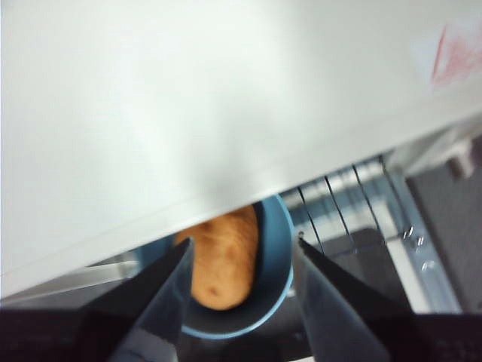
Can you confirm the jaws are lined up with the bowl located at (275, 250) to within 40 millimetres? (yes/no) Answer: No.
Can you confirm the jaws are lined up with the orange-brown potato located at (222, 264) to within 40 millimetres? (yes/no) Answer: No.
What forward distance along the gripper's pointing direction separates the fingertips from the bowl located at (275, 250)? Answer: 11.0 centimetres.
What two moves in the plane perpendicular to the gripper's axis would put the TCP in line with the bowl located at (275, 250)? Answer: 2.2 centimetres to the right / 7.3 centimetres down.
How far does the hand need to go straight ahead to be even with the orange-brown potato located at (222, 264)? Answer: 8.5 centimetres.
